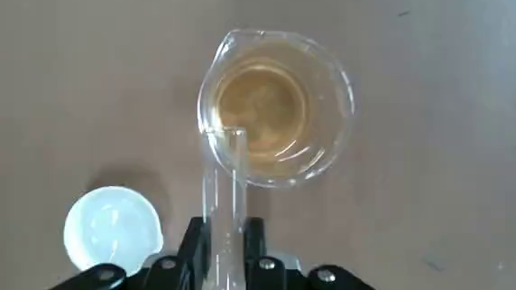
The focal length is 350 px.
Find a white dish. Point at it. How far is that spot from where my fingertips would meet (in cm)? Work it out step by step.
Where the fingertips would meet: pixel (228, 236), depth: about 15.6 cm
White dish: pixel (112, 229), depth: about 24.6 cm
Ahead = object depth - fingertip depth = 24.6 - 15.6 = 9.0 cm
Right of the fingertips: about -8.7 cm
Down from the fingertips: about 2.5 cm
Straight-line distance = sqrt(ahead^2 + right^2 + down^2) = sqrt(9.0^2 + (-8.7)^2 + 2.5^2) = 12.8 cm
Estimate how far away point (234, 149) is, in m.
0.175
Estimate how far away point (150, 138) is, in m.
0.265
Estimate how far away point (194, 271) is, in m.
0.118
